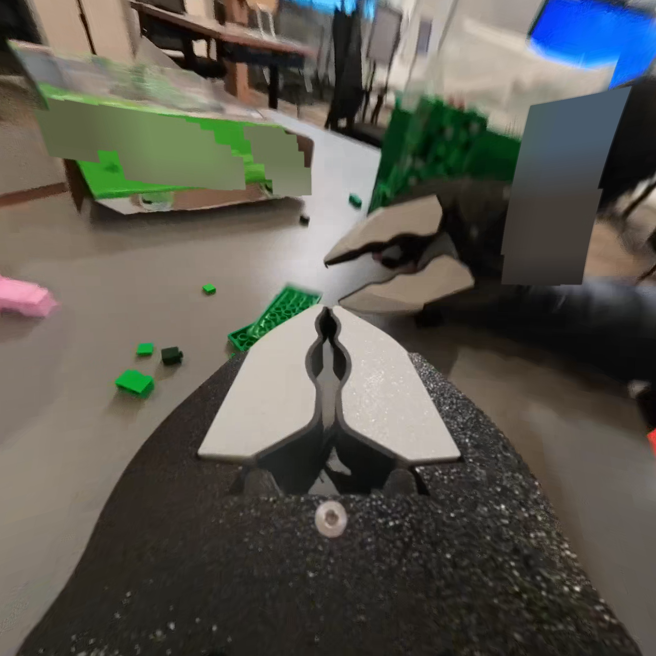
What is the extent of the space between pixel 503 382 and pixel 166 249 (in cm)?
32.2

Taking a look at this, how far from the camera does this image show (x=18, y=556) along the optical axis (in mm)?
107

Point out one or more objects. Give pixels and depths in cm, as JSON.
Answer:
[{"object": "tall green model", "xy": [443, 149], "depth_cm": 28.5}]

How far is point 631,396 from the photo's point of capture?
10.26 inches

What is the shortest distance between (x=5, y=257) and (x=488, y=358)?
0.399 m

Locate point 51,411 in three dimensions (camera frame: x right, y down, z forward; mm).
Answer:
(-145, 44, 144)

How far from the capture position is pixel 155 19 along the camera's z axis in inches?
74.04

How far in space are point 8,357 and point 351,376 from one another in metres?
0.203

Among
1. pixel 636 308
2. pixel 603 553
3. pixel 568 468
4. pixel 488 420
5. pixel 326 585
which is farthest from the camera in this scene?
pixel 636 308

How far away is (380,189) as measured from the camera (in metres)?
0.354

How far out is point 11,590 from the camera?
0.333ft

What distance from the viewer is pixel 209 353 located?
0.190 metres

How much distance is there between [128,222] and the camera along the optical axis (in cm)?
26.7

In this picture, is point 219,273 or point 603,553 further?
point 219,273

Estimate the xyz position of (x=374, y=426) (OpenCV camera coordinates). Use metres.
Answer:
(0.012, 0.025, 0.071)

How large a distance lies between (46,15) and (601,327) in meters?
4.402

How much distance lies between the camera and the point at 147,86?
0.319 m

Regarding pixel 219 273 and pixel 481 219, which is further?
pixel 219 273
